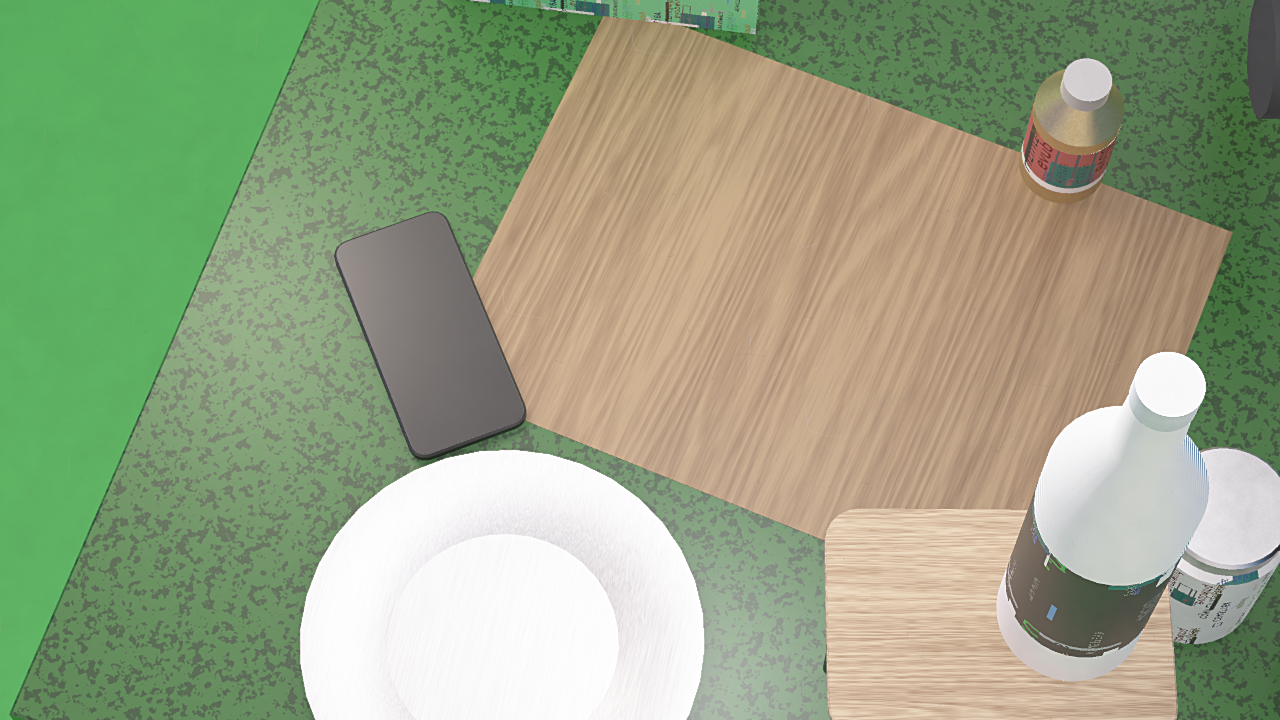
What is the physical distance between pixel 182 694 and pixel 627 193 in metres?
0.43

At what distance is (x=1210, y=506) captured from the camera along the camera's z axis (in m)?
1.64

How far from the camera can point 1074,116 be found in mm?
1778

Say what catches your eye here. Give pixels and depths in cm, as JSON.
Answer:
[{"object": "bottle", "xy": [1107, 526], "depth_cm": 130.0}]

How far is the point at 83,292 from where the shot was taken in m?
2.80

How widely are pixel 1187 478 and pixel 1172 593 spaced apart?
1.303 feet

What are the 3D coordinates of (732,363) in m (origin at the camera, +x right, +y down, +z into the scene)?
(0.058, 0.002, 1.814)

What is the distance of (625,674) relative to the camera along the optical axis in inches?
67.96

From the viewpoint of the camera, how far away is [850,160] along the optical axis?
6.143 feet

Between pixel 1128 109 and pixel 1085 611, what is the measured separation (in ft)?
1.94

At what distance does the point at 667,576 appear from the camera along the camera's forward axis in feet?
5.72

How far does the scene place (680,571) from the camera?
174.5cm

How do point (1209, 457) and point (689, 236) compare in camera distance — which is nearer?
point (1209, 457)

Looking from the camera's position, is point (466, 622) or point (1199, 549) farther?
point (466, 622)

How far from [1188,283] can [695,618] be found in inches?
15.43

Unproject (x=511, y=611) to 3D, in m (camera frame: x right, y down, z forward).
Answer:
(-0.078, 0.152, 1.744)

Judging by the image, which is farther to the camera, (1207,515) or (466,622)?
(466,622)

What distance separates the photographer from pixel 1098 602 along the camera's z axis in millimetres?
1368
